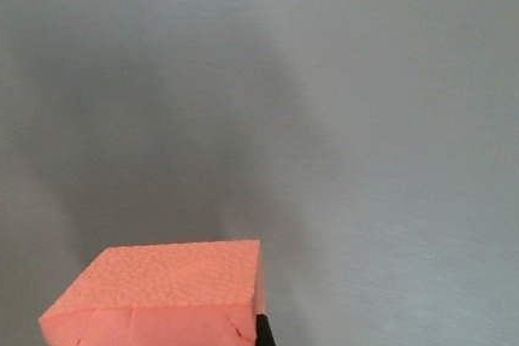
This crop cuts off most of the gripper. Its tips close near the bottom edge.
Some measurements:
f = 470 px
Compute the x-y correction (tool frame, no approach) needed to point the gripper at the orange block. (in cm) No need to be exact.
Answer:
Go 0cm left and 2cm up.
